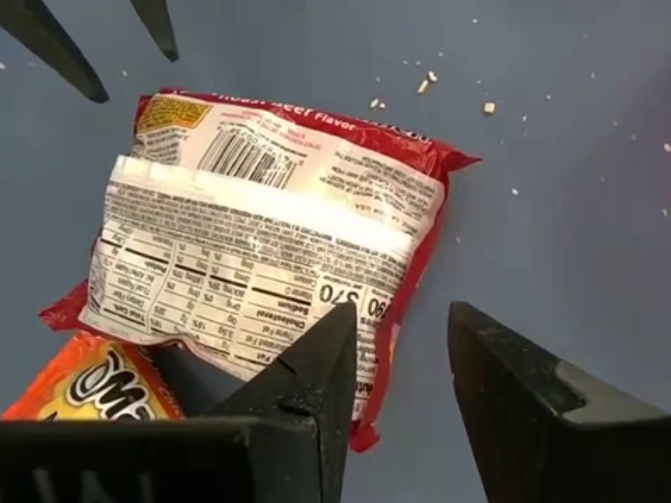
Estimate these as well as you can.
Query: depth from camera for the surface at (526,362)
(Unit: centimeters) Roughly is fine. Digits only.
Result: 7
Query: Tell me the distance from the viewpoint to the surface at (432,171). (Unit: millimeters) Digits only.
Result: 156
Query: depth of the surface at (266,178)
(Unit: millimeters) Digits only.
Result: 149
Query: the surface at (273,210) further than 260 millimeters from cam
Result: no
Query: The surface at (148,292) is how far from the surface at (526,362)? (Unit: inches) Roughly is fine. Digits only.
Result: 5
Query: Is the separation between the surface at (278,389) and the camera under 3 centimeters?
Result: no
